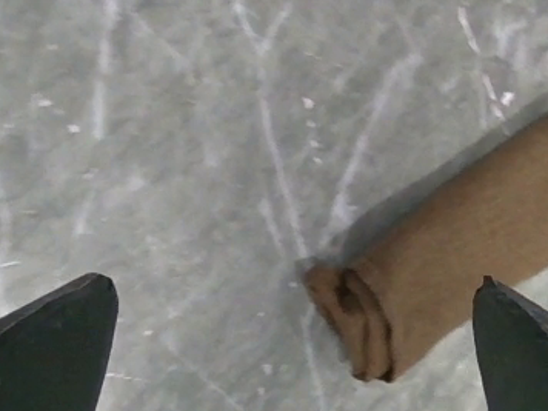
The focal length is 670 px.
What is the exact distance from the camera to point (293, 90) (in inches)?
12.82

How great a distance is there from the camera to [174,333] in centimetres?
33.5

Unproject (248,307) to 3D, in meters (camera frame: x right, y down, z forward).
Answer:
(-0.013, 0.053, 0.347)

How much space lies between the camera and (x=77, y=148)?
293 mm

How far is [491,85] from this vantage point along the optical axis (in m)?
0.372

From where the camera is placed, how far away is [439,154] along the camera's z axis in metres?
0.371

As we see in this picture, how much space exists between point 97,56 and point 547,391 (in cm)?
24.0

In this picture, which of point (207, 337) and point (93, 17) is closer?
point (93, 17)

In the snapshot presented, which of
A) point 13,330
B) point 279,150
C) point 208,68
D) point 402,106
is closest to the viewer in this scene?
point 13,330

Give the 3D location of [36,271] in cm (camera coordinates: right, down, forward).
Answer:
(-10.4, 2.9, 30.0)

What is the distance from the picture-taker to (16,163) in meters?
0.285

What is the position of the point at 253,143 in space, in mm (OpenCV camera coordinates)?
(-10, -30, 325)

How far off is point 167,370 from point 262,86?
0.149 m

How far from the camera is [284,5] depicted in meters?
0.313

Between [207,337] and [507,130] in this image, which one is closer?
[207,337]

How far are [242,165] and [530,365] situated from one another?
0.231 m

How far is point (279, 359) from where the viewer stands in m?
0.363

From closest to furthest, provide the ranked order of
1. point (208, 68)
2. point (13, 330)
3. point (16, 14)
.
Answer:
point (13, 330) < point (16, 14) < point (208, 68)

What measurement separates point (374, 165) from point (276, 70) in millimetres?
77

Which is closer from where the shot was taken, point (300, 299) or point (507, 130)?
point (300, 299)

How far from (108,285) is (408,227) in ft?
0.746

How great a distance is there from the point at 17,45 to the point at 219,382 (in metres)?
0.191

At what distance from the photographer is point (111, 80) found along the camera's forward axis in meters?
0.292
